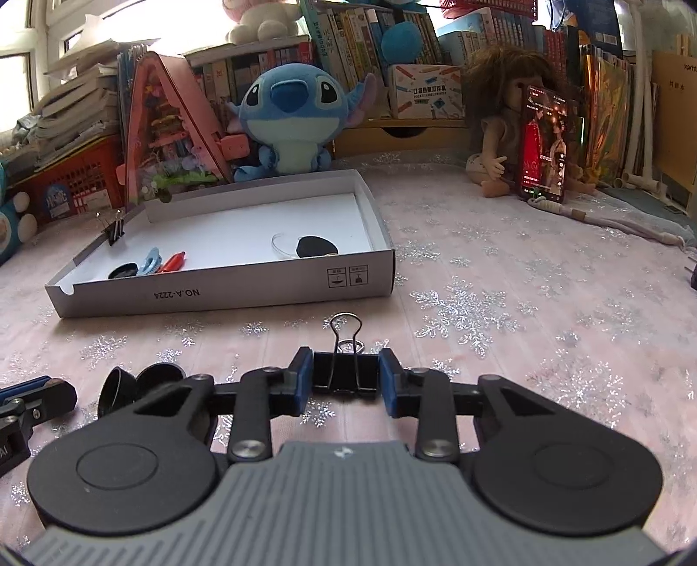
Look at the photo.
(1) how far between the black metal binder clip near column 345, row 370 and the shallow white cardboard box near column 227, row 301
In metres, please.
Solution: The black metal binder clip near column 345, row 370 and the shallow white cardboard box near column 227, row 301 sit about 0.109 meters from each other.
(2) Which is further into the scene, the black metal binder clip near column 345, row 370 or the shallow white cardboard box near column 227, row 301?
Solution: Looking at the black metal binder clip near column 345, row 370 and the shallow white cardboard box near column 227, row 301, the one further back is the shallow white cardboard box.
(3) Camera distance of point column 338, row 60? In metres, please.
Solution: From the look of it, point column 338, row 60 is 0.482 meters from the camera.
